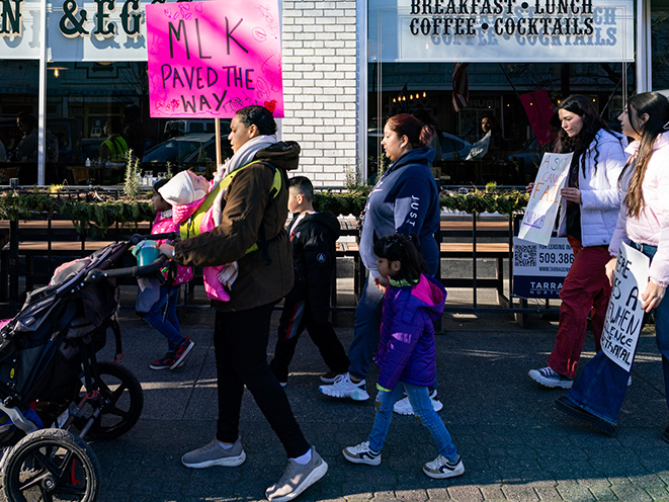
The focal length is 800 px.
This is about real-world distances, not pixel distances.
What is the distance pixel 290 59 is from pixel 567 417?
6057 millimetres

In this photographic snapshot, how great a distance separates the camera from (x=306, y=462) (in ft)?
12.9

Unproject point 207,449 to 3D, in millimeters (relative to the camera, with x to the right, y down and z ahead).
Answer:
(-669, 1051, 4201)

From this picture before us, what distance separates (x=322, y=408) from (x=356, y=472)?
0.98m

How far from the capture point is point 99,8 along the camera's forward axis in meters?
10.0

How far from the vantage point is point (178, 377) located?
18.9 feet

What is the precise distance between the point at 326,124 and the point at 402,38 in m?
1.49

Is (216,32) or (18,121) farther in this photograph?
(18,121)

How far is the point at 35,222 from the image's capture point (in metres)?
8.20

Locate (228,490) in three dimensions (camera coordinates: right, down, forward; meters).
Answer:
(-0.53, 1.20, 3.98)

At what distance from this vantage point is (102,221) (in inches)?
268

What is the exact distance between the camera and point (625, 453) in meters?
4.49

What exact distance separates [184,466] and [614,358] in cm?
251

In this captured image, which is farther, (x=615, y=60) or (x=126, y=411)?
(x=615, y=60)

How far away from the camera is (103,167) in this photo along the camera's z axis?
10.2 m

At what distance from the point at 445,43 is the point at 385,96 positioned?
1023mm

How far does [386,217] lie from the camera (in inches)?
193

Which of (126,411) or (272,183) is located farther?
(126,411)

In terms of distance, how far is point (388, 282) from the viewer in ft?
13.7

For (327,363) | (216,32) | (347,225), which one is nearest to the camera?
(327,363)

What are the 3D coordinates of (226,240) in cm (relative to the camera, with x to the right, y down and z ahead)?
(-50, -5, 370)

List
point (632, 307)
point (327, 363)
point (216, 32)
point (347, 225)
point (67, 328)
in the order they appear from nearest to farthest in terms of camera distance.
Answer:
point (67, 328)
point (632, 307)
point (327, 363)
point (216, 32)
point (347, 225)

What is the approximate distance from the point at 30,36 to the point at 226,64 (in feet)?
15.8
